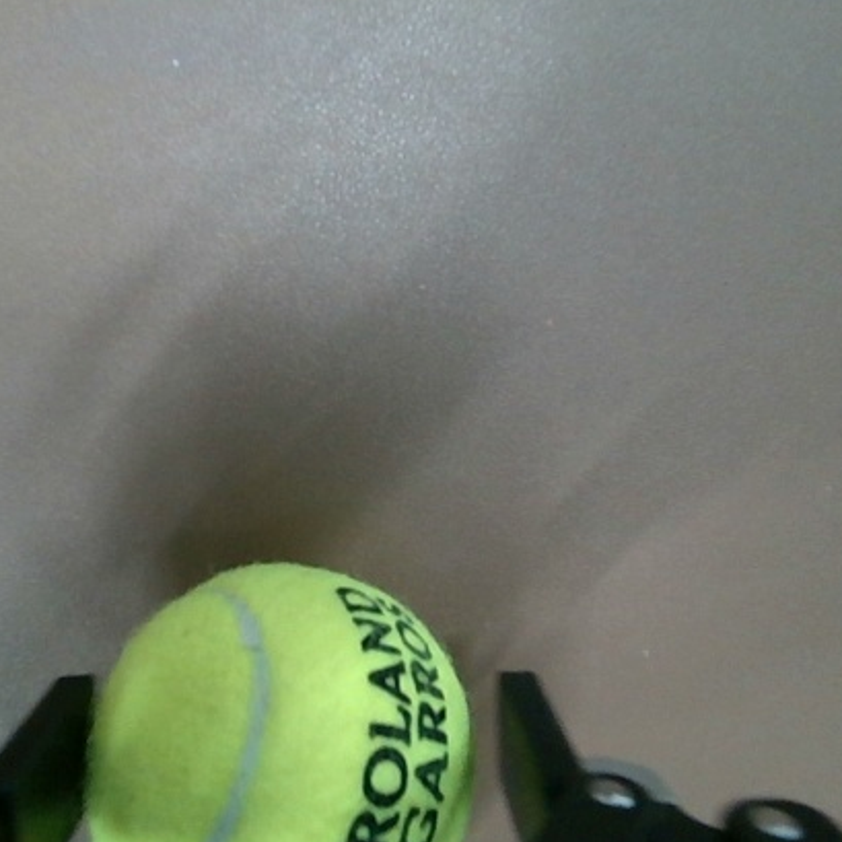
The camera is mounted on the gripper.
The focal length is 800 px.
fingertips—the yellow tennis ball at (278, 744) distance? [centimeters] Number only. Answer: 5.3
